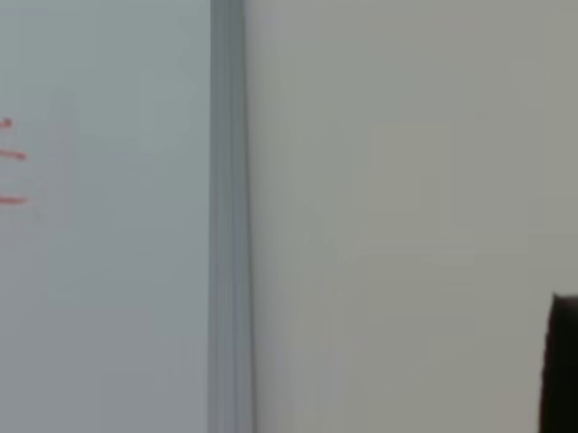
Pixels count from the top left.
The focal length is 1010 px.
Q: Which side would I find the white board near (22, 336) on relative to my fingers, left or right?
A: That's left.
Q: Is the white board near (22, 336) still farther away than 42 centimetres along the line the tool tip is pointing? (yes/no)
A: No.
